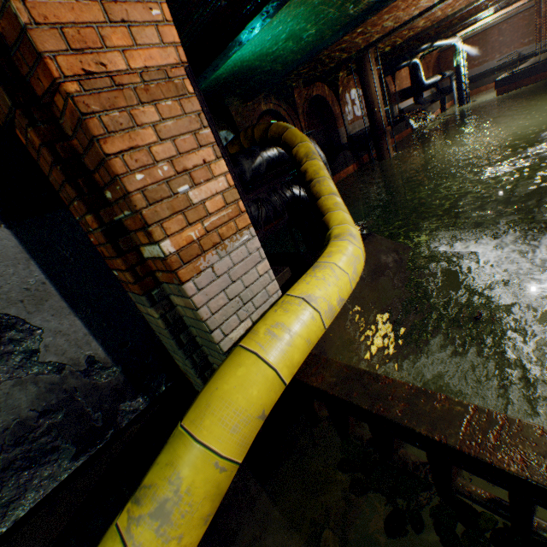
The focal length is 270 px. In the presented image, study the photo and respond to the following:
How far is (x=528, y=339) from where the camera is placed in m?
2.29

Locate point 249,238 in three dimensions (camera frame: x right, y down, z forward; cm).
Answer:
(-17, -25, 195)

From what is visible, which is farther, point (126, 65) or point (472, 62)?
point (472, 62)

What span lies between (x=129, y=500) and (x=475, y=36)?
46496 millimetres

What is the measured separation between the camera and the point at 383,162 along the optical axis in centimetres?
1717

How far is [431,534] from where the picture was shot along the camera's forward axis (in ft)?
4.84

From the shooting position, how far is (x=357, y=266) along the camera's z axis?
2410 millimetres

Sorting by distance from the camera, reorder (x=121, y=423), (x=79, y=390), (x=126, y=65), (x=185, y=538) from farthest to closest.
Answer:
(x=121, y=423), (x=79, y=390), (x=126, y=65), (x=185, y=538)

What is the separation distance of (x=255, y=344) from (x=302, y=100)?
61.0ft

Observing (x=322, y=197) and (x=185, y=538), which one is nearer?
(x=185, y=538)

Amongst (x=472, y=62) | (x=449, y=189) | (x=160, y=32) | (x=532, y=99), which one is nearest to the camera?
(x=160, y=32)

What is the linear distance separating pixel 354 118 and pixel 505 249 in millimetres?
15616

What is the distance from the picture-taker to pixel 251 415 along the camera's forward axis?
1477 mm

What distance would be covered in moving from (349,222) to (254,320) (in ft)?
5.94

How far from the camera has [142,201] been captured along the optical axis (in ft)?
4.78

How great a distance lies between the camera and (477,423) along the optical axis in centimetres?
118

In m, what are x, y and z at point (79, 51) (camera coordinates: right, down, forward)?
(-0.87, -0.99, 1.22)

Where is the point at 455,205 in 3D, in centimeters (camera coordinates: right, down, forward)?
(1158, -433, 1744)

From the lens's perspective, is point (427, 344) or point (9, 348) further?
point (427, 344)

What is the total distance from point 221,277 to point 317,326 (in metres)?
0.72

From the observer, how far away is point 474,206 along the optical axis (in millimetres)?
16312

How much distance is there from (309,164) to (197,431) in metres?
3.89

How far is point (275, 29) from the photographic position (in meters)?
7.74
